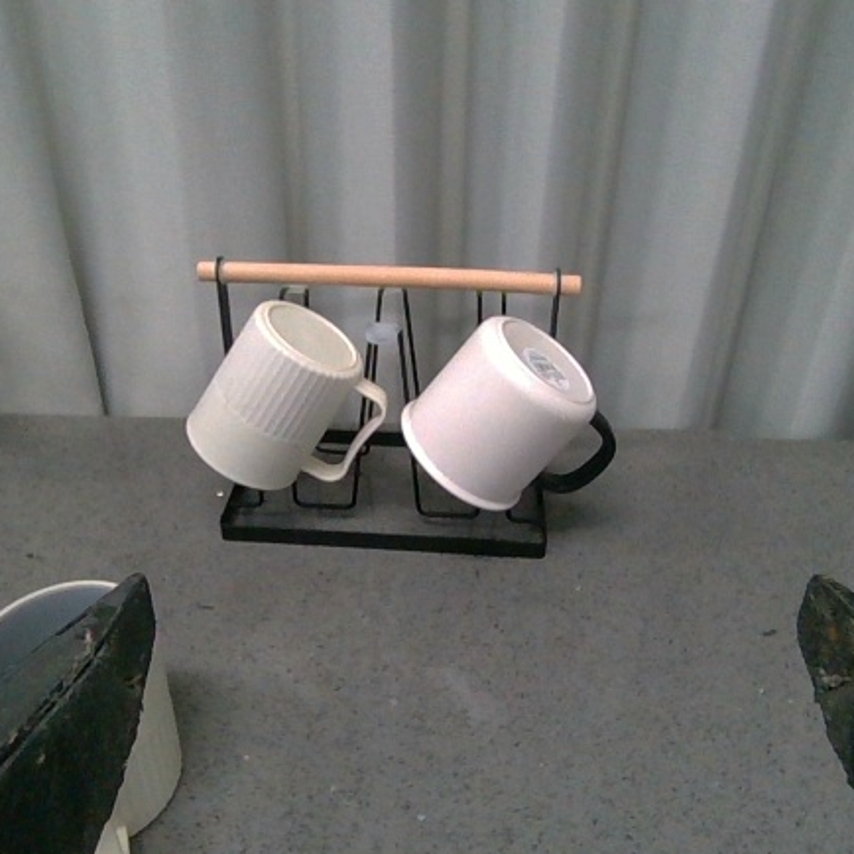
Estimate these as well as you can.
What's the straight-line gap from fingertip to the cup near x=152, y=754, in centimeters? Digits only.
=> 30.0
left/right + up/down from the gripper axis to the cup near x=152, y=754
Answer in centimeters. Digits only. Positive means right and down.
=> -11.7, 23.3
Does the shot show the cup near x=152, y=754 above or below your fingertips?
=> below
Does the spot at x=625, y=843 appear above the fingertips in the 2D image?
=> no
